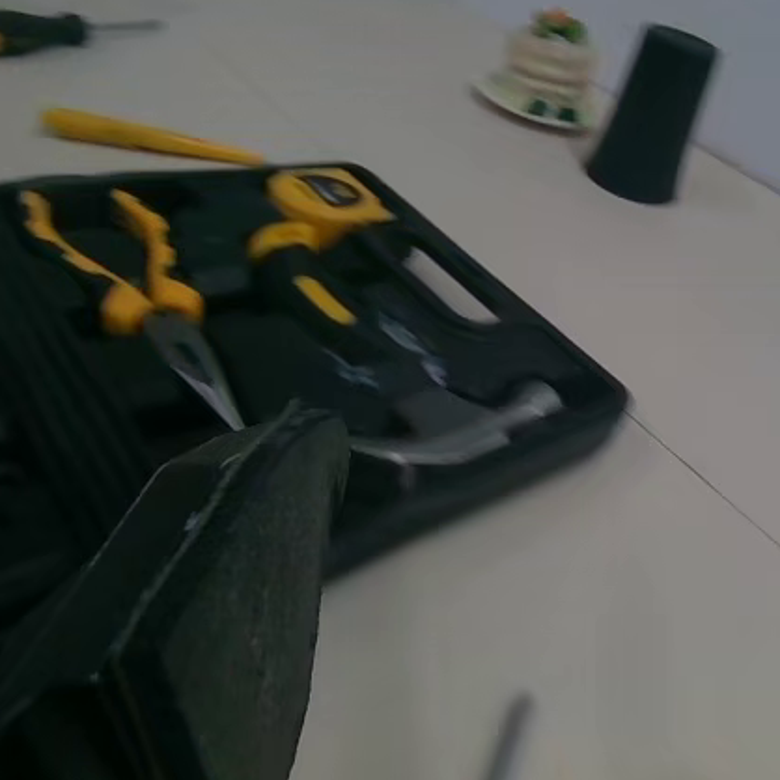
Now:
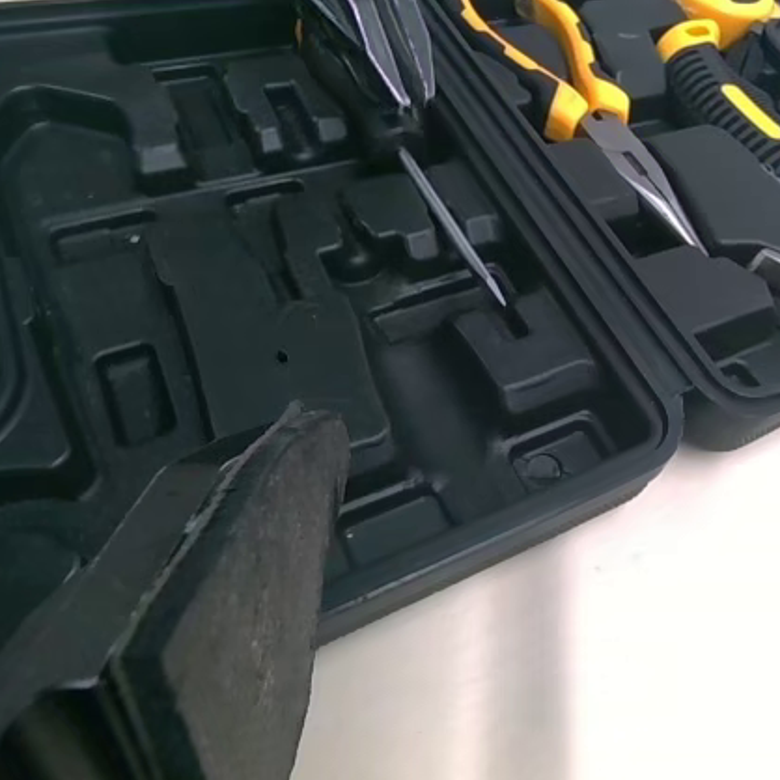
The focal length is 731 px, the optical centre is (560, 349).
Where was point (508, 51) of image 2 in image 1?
[71, 257]
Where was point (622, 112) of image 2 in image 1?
[188, 308]
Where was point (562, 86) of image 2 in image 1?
[120, 287]
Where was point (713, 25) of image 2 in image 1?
[308, 228]
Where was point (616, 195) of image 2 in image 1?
[155, 383]
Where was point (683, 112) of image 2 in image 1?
[265, 305]
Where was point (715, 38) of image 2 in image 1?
[309, 239]
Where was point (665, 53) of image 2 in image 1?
[250, 253]
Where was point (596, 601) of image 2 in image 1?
out of view
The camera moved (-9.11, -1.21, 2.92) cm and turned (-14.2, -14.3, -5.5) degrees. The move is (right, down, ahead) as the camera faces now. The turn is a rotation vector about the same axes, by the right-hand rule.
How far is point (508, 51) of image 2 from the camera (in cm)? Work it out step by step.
Match in image 1: (71, 257)
Lens distortion: small
With the camera's turn undone = (71, 257) rotated by (14.2, 14.3, 5.5) degrees = (297, 49)
Disparity in x = 297 − 508 = -211 px
Pixels from centre = 297 − 560 = -263 px
Depth = (focal length × move right − pixels from centre × move ahead) / disparity = (731 × (-9.11) − (-263) × 2.92) / (-211) = (-6659.41 − (-767.96)) / (-211) = -5891.45 / (-211) = 27.9 cm
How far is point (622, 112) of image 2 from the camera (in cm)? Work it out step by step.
Match in image 1: (188, 308)
Lens distortion: small
With the camera's turn undone = (188, 308) rotated by (14.2, 14.3, 5.5) degrees = (398, 105)
Disparity in x = 398 − 622 = -224 px
Pixels from centre = 398 − 560 = -162 px
Depth = (focal length × move right − pixels from centre × move ahead) / disparity = (731 × (-9.11) − (-162) × 2.92) / (-224) = (-6659.41 − (-473.04)) / (-224) = -6186.37 / (-224) = 27.6 cm
